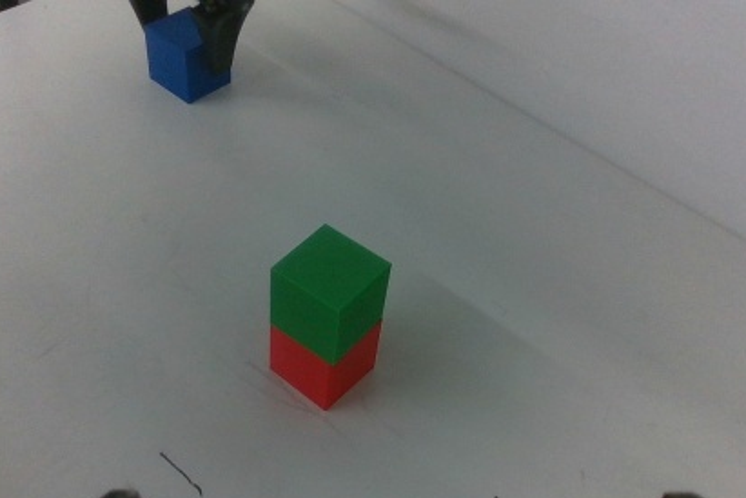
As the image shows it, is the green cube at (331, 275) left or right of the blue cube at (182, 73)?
right
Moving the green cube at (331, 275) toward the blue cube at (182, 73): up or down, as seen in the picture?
up
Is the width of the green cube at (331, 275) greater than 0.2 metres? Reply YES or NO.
NO
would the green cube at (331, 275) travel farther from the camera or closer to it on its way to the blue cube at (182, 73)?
farther
